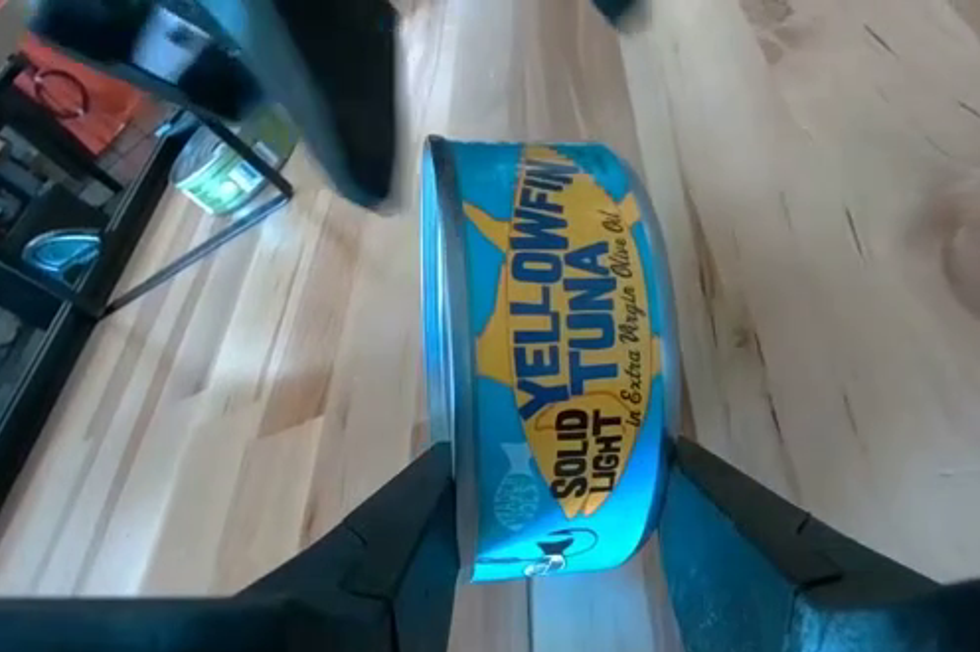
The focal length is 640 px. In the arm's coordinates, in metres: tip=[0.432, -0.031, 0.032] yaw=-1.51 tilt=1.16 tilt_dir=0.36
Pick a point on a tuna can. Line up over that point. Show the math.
Tuna can: at (554, 336)
Going straight down, the gripper lands at: (557, 472)
Error right in the image ≈ 0.014 m
Error up in the image ≈ 0.004 m
Image right, in the arm's axes = (cos(yaw), sin(yaw)) = (cos(-1.51), sin(-1.51)) = (0.061, -0.998)
Image up, in the arm's axes = (-sin(yaw), cos(yaw)) = (0.998, 0.061)
Move = error right · image right + error up · image up = 0.014 · (0.061, -0.998) + 0.004 · (0.998, 0.061) = (0.005, -0.014) m
Goal = tip + move = (0.432, -0.031) + (0.005, -0.014) = (0.437, -0.045) m
Distance to move = √(0.005² + (-0.014)²) = 0.015 m
Lined up already (within 0.02 m)? 0.015 < 0.02, so yes
